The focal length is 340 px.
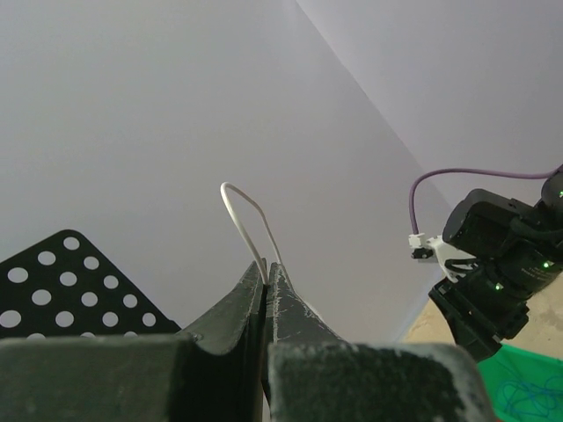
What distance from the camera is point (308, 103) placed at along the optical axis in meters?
0.877

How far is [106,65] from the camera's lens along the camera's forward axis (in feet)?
2.145

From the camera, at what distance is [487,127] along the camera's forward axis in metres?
0.812

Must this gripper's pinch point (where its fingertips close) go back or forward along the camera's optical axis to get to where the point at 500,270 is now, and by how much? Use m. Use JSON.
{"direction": "forward", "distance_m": 0.233}

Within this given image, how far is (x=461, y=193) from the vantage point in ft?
3.271

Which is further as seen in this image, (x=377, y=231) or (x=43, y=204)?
(x=377, y=231)

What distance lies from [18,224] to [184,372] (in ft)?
2.100

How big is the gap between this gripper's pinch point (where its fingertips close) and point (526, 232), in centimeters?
31.6

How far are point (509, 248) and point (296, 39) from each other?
75.2cm

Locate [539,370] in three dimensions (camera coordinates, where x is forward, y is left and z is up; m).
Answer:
(0.525, -0.391, -0.243)

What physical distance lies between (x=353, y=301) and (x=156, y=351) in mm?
870

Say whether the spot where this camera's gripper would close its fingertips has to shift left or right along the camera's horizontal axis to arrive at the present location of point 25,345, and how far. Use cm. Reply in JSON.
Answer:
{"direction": "left", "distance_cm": 1.8}

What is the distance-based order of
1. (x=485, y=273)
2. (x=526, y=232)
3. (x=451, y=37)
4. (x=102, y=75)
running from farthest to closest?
(x=451, y=37), (x=102, y=75), (x=485, y=273), (x=526, y=232)

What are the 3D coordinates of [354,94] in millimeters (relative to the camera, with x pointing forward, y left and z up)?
(955, -187, 334)

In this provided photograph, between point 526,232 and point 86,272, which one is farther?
point 86,272

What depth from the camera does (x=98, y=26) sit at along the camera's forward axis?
25.95 inches

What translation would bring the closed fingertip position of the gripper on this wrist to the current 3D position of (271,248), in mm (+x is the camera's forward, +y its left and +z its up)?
(623, 27, -53)

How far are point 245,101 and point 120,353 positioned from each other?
31.98 inches

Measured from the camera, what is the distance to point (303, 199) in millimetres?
835

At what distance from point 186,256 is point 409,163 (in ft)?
2.276

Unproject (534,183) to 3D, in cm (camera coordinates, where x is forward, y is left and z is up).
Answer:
(82.2, -59.9, 7.4)

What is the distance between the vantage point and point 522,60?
26.49 inches

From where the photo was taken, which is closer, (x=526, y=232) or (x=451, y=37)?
(x=526, y=232)

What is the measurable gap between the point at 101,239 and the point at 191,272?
0.172m

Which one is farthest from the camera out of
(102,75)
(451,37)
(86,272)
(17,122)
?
(451,37)

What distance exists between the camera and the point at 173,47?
72.5 cm

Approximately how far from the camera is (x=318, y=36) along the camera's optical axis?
3.041 ft
